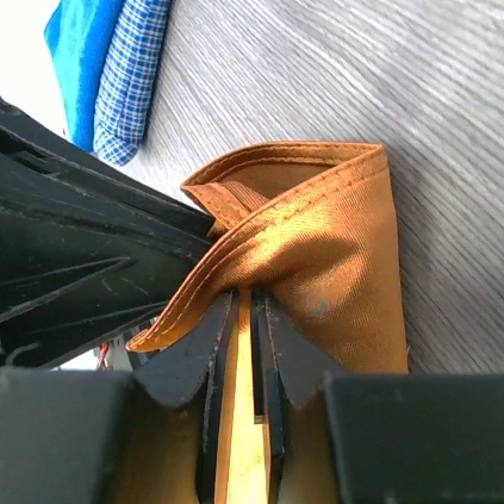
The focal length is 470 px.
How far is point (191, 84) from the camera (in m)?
0.258
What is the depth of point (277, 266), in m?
0.125
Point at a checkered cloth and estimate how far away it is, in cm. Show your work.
Location: (123, 101)
Opposite edges: (107, 55), (158, 66)
Size in pixels = √((158 - 107)² + (66 - 55)²) = 52 px
Actual size ≈ 3.3 cm
Distance = focal length × actual size / size in pixels = 470 × 3.3 / 52 = 29.8 cm
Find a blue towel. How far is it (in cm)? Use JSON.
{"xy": [80, 26], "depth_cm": 31.7}
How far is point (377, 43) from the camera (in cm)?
13.9
